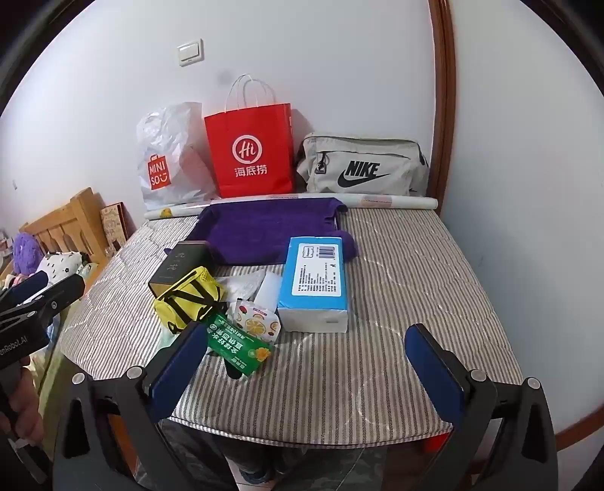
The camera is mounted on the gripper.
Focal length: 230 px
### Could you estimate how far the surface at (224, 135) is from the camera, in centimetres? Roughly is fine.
55

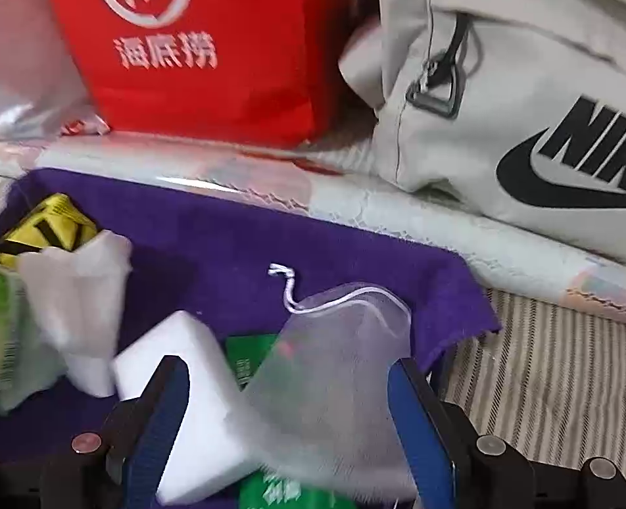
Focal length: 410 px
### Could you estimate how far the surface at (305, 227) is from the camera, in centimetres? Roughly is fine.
23

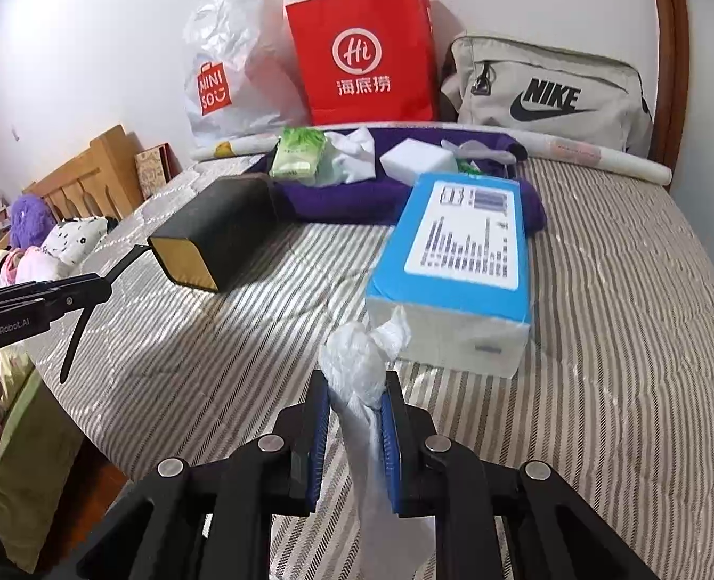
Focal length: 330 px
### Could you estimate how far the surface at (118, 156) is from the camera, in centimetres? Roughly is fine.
78

